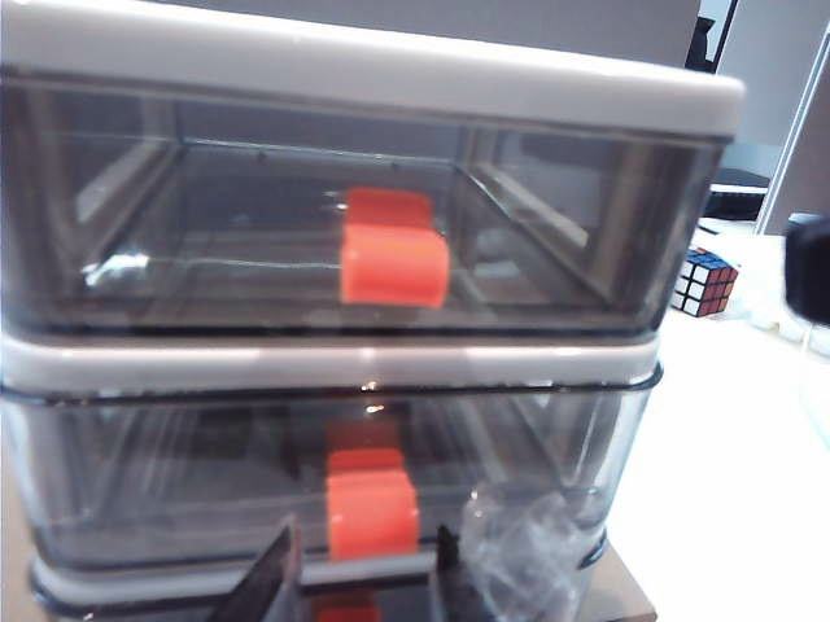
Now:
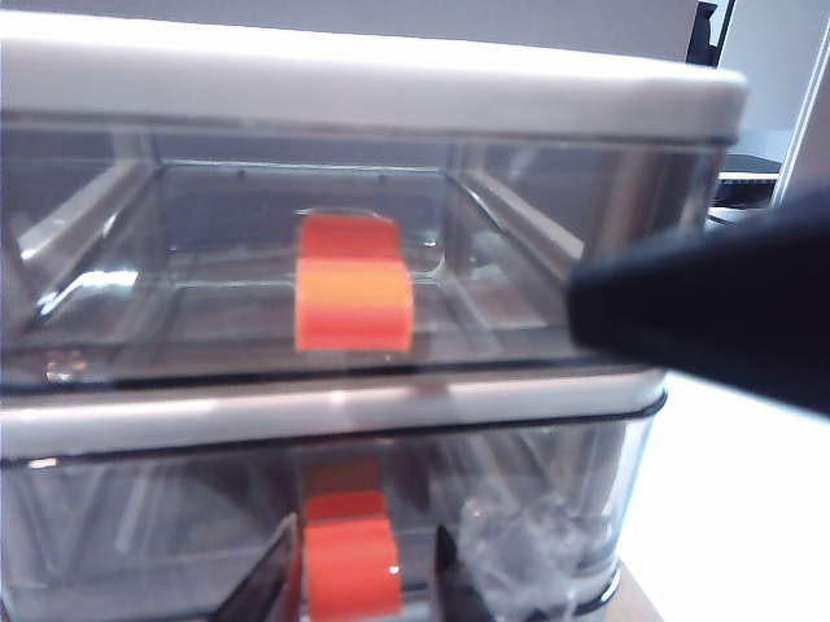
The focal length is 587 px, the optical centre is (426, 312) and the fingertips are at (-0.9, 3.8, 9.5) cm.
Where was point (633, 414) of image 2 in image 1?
[630, 386]
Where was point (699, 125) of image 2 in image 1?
[701, 122]
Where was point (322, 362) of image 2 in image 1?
[350, 321]
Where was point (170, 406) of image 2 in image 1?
[209, 355]
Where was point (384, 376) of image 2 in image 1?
[408, 337]
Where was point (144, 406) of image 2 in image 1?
[184, 351]
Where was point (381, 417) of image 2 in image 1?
[406, 374]
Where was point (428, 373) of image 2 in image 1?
[450, 337]
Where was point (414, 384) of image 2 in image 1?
[436, 345]
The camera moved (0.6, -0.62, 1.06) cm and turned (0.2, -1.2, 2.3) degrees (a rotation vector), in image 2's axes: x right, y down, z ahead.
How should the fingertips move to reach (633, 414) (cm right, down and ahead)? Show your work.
In image 1: (630, 386)
Lens distortion: small
With the camera's turn undone = (630, 386) rotated by (-0.2, 1.2, -2.3) degrees = (647, 380)
Parallax in y = 380 − 414 = -34 px
Pixels from centre = 380 − 312 = 68 px
Depth = (focal length × move down − pixels from centre × move ahead) / parallax = (587 × (-0.62) − 68 × 1.06) / (-34) = (-363.94 − 72.08) / (-34) = -436.02 / (-34) = 12.8 cm
Right of the camera = (x − centre x) × depth / focal length = (633 − 426) × 12.8 / 587 = 4.5 cm
Down from the camera = (y − centre y) × depth / focal length = (414 − 312) × 12.8 / 587 = 2.2 cm
From the fingertips = (right, down, depth) − fingertips = (4.5, 2.2, 12.8) − (-0.9, 3.8, 9.5) = (5.4, -1.6, 3.3) cm
Would the fingertips close on that exact spot? no
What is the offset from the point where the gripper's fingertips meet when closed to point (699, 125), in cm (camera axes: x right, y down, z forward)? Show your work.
In image 1: (701, 122)
Lens distortion: small
With the camera's turn undone = (701, 122) rotated by (-0.2, 1.2, -2.3) degrees = (708, 111)
Parallax in y = 111 − 125 = -14 px
Pixels from centre = 111 − 312 = -201 px
Depth = (focal length × move down − pixels from centre × move ahead) / parallax = (587 × (-0.62) − (-201) × 1.06) / (-14) = (-363.94 − (-213.06)) / (-14) = -150.88 / (-14) = 10.8 cm
Right of the camera = (x − centre x) × depth / focal length = (699 − 426) × 10.8 / 587 = 5.0 cm
Down from the camera = (y − centre y) × depth / focal length = (125 − 312) × 10.8 / 587 = -3.4 cm
From the fingertips = (right, down, depth) − fingertips = (5.0, -3.4, 10.8) − (-0.9, 3.8, 9.5) = (5.9, -7.2, 1.3) cm
Would the fingertips close on that exact spot? no
